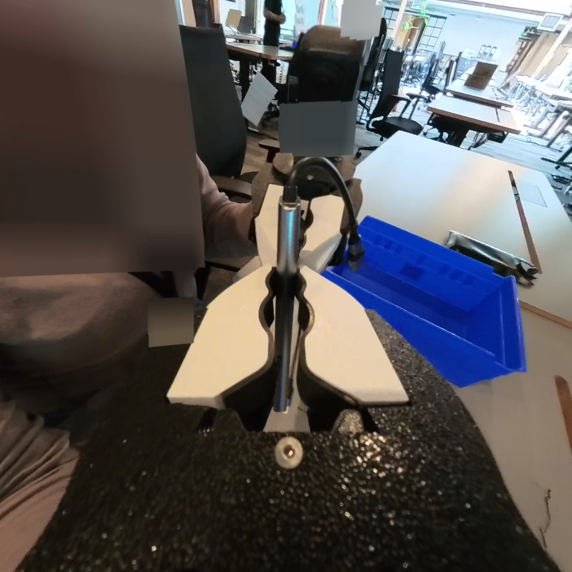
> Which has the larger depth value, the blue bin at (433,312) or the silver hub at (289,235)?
the blue bin
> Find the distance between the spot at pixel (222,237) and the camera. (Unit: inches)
15.5 inches
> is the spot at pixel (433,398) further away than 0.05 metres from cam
yes
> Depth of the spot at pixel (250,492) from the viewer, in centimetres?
4.4 centimetres
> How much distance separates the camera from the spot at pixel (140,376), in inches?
2.7 inches
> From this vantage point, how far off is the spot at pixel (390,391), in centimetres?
6.6 centimetres
